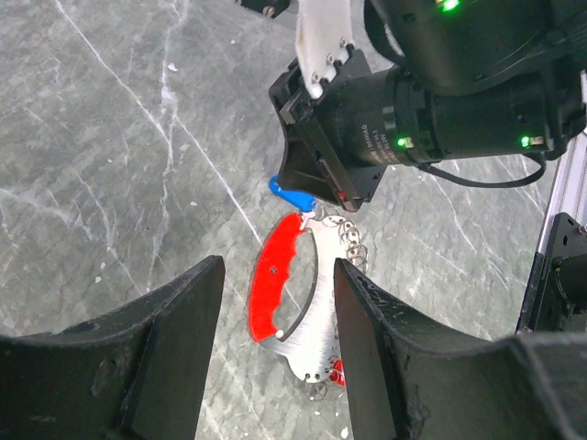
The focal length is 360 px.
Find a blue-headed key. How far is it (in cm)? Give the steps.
Pixel: (303, 201)
Opposite edges: (269, 183), (314, 207)
Size in pixels = √((314 - 269)² + (207 - 183)²) = 51 px
Physical size ≈ 4.7 cm
Depth = focal length · physical size / size in pixels = 360 · 4.7 / 51 = 33.2 cm
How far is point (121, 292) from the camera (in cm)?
26.4
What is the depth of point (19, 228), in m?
0.253
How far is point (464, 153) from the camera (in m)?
0.184
